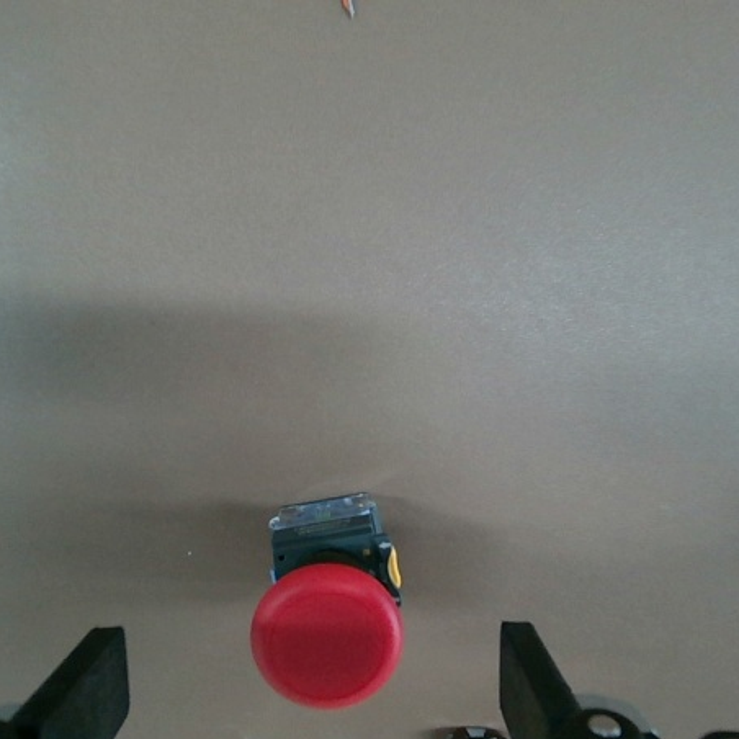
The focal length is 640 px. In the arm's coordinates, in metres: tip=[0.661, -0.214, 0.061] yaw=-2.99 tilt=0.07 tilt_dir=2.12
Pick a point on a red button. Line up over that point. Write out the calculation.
Red button: pixel (324, 635)
Where the gripper would land: (316, 638)
Offset right in the picture ~ 0.002 m
Offset up in the picture ~ 0.004 m
Picture right, in the arm's axes = (cos(yaw), sin(yaw)) = (cos(-2.99), sin(-2.99)) = (-0.989, -0.151)
Picture up, in the arm's axes = (-sin(yaw), cos(yaw)) = (0.151, -0.989)
Move = offset right * picture right + offset up * picture up = 0.002 * (-0.989, -0.151) + 0.004 * (0.151, -0.989) = (-0.001, -0.004) m
Target = tip + move = (0.661, -0.214) + (-0.001, -0.004) = (0.660, -0.218) m
Distance to move = sqrt((-0.001)**2 + (-0.004)**2) = 0.004 m
Already lined up (within 0.02 m)? 0.004 < 0.02, so yes
